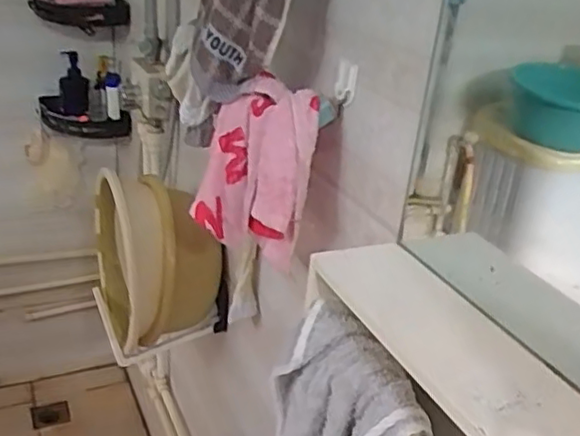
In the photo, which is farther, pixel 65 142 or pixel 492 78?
pixel 492 78

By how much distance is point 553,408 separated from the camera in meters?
0.423

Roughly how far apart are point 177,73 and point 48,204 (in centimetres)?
106.2

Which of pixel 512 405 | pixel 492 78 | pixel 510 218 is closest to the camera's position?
pixel 512 405

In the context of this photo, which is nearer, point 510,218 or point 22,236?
point 22,236

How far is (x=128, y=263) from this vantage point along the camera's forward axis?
109.3 cm

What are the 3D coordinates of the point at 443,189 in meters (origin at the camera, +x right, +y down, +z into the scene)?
(0.655, -0.121, 2.755)

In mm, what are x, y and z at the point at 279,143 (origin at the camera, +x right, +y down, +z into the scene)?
(-11, -79, 688)

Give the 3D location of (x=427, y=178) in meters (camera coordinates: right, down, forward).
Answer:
(0.615, -0.176, 2.889)

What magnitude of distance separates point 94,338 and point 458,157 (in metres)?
1.641

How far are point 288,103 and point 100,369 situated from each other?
1.679m

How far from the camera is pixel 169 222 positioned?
1.067 m

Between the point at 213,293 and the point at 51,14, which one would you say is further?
the point at 51,14

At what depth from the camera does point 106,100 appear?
1629 mm

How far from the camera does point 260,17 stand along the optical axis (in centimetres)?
68.7

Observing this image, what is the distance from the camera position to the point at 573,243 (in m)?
2.164

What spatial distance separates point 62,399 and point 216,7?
1.768m

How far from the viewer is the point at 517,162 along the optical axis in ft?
6.937

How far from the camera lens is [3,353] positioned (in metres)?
1.985

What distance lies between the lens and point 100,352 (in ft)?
6.879

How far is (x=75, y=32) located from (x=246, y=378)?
94.2 centimetres

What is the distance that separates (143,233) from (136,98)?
37.0 centimetres

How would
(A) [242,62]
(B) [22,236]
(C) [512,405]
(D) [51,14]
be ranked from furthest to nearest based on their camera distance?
1. (B) [22,236]
2. (D) [51,14]
3. (A) [242,62]
4. (C) [512,405]
